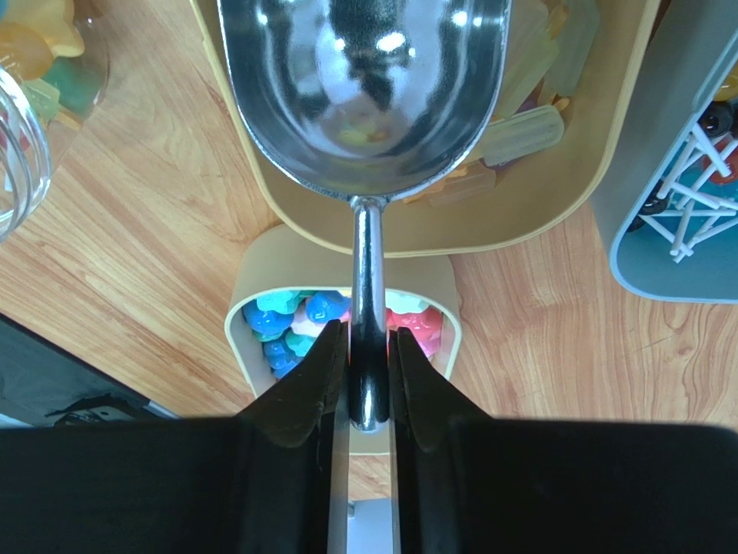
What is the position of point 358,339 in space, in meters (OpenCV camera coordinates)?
(-0.002, 0.015, 0.121)

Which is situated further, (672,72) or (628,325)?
(628,325)

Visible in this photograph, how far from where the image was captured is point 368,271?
0.403 ft

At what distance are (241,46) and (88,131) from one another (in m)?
0.11

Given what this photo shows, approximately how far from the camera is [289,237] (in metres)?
0.21

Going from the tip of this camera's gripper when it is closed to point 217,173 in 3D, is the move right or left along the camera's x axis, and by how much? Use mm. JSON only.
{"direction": "left", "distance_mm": 62}

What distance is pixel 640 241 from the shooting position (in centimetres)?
19.4

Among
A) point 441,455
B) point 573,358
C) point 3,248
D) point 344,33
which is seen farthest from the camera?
point 573,358

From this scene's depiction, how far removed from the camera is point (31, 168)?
5.49 inches

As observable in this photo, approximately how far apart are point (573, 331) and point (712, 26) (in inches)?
7.87

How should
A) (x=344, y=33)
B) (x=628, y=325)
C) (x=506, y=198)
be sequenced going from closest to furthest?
(x=344, y=33), (x=506, y=198), (x=628, y=325)

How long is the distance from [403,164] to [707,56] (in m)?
0.08

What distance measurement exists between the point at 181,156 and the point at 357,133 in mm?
104

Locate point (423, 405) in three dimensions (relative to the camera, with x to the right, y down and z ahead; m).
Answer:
(0.009, 0.022, 0.083)

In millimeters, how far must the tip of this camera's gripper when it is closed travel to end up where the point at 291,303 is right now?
69

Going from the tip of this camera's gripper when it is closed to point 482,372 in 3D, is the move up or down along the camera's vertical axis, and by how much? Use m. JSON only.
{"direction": "down", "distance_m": 0.048}

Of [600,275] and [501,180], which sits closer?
[501,180]

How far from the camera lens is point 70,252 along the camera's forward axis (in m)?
0.24

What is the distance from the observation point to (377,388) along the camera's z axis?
0.386 ft

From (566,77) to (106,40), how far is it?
145 mm

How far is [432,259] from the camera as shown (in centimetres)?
20.8

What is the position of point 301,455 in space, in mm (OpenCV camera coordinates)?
(-7, 19, 52)

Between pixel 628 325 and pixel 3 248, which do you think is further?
pixel 628 325

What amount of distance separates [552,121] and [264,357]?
192 millimetres

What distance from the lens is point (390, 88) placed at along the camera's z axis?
119 mm

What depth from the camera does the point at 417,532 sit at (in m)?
0.06

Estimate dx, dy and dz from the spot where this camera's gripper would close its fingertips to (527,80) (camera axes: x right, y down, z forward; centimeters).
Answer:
(4.8, -7.7, 0.2)
